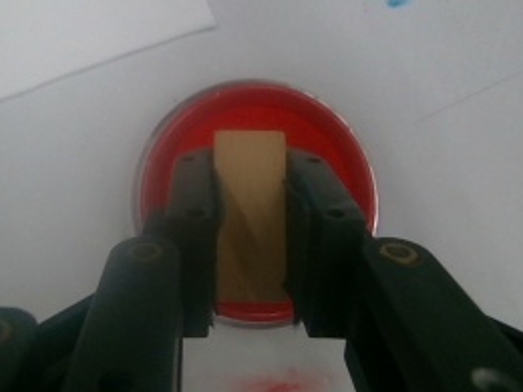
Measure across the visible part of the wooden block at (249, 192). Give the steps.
Actual size: about 3.6 cm
Endpoints: (249, 131), (249, 300)
Apparent size = 300 - 131 = 169 px
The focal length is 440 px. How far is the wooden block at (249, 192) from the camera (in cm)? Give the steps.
Depth = focal length * actual size / apparent size = 440 * 3.6 / 169 = 9.4 cm
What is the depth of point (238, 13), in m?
0.161
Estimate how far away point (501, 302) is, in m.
0.158
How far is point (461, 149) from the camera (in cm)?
16.4
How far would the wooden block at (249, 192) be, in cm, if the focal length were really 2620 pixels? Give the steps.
Depth = focal length * actual size / apparent size = 2620 * 3.6 / 169 = 55.8 cm
